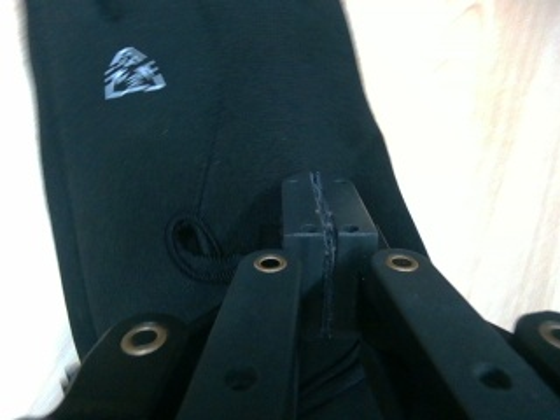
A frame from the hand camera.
A grasp on the small grey logo requires a jaw opening of about two centimetres.
In camera coordinates, the small grey logo has a depth of sixteen centimetres.
